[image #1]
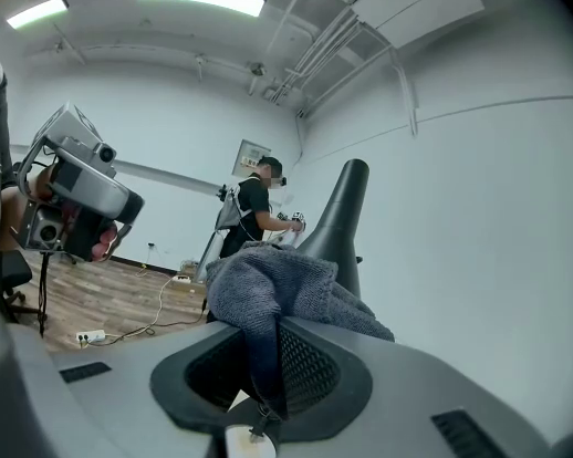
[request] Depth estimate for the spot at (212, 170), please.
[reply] 224 centimetres
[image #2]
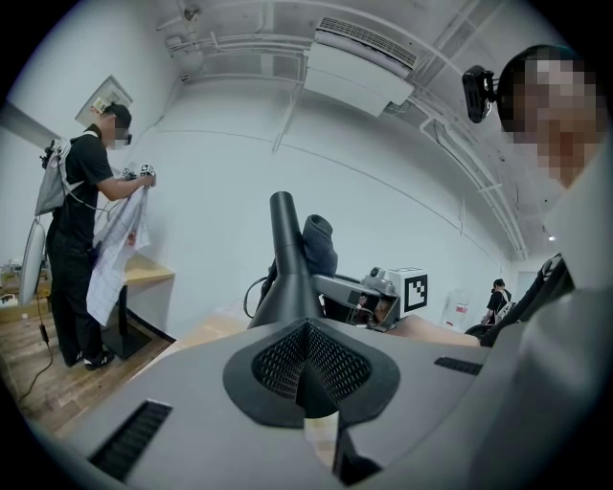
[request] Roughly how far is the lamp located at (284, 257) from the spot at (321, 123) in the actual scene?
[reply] 191 centimetres
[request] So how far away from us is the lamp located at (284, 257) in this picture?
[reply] 19 centimetres
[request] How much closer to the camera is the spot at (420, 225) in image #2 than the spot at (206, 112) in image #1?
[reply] 58 centimetres
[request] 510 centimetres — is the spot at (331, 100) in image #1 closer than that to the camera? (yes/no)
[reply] yes
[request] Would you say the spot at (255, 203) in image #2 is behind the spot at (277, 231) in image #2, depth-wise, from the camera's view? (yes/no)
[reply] yes
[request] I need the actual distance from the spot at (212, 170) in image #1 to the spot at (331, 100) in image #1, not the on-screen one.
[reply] 210 centimetres
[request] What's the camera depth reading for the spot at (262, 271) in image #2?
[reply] 119 centimetres
